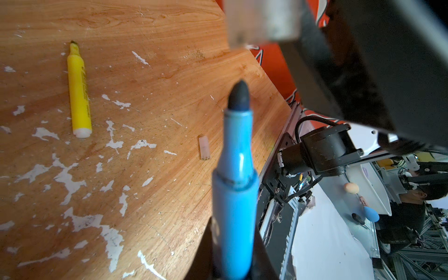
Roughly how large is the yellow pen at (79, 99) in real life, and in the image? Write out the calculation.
Physical size ≈ 12.2 cm
Opposite edges: (73, 40), (83, 138)
Size in pixels = √((83 - 73)² + (138 - 40)²) = 99 px
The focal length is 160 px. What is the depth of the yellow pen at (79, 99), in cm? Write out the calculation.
Distance from the camera = focal length × physical size / size in pixels = 160 × 12.2 / 99 = 19.7 cm
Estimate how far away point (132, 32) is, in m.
0.271
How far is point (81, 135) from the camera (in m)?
0.171
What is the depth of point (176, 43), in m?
0.326
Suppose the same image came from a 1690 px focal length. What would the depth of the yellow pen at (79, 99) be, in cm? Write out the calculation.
Distance from the camera = focal length × physical size / size in pixels = 1690 × 12.2 / 99 = 208.3 cm
